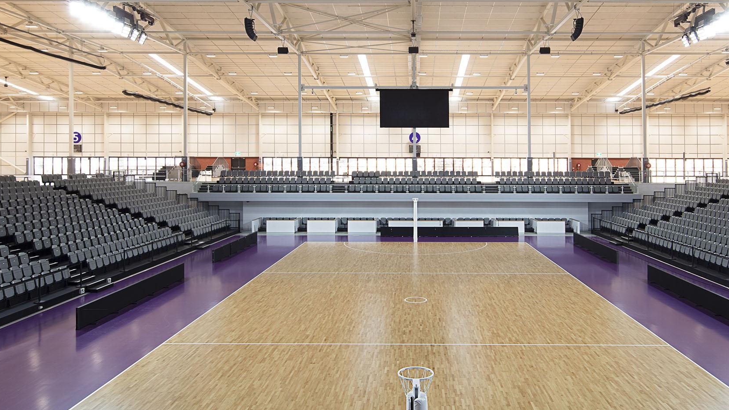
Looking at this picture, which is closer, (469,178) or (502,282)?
(502,282)

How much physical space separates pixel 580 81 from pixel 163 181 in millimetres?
23655

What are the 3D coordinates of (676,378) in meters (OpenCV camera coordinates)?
(4.42, 2.45, 6.53)

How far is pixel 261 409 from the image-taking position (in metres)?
6.20

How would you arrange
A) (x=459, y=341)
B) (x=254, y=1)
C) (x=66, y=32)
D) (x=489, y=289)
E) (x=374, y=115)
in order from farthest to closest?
(x=374, y=115), (x=66, y=32), (x=254, y=1), (x=489, y=289), (x=459, y=341)

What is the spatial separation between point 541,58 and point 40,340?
22645 millimetres

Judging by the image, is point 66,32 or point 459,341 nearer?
point 459,341

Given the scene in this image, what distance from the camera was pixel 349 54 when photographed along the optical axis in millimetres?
23228

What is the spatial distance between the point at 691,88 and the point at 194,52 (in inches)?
1149

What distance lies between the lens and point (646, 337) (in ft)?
27.0

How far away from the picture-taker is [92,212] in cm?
1621

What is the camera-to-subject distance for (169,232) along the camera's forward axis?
60.3ft

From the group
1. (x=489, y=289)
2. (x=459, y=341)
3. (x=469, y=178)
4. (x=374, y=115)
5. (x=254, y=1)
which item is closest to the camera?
(x=459, y=341)

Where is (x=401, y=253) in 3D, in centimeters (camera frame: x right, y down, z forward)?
(138, 174, 1761)

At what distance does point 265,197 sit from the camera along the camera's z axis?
2296 cm

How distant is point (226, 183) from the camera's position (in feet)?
80.1

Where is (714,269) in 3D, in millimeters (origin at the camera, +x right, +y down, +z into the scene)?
(9641, 1788, 12506)

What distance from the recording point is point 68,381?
7356 mm

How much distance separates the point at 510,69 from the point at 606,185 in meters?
8.58

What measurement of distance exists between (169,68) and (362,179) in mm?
12124

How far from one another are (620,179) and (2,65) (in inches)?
1260

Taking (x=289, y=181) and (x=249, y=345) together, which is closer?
(x=249, y=345)

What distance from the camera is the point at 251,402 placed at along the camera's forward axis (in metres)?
6.42
